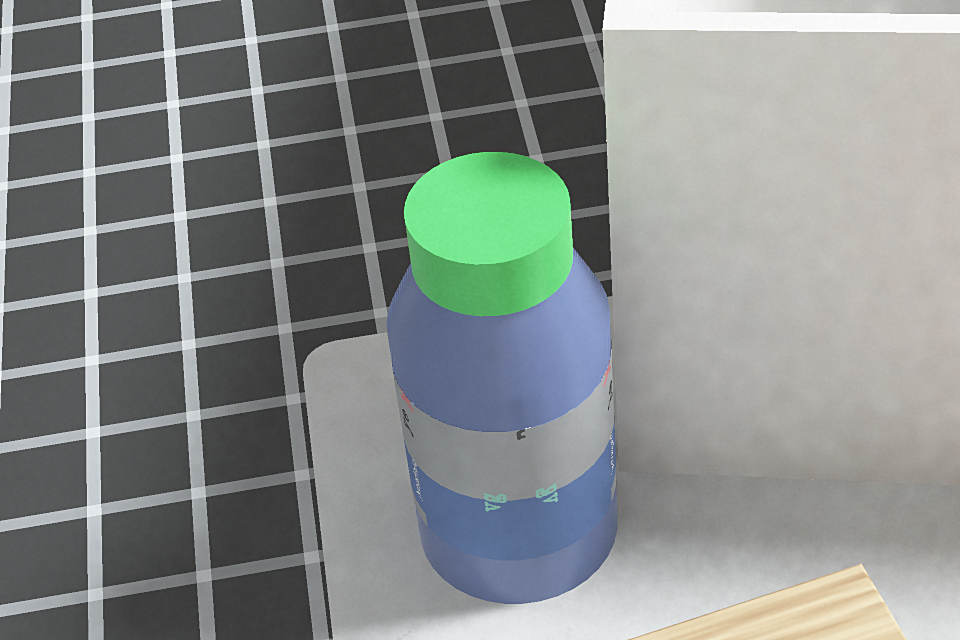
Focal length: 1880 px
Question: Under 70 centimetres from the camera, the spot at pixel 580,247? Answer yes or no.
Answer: Yes

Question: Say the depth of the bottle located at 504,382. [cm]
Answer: 34.2

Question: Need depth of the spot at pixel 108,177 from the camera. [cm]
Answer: 49.6

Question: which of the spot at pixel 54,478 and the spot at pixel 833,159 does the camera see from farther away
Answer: spot at pixel 54,478

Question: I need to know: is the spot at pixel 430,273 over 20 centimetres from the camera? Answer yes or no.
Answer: Yes

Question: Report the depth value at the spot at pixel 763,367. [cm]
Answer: 38.2

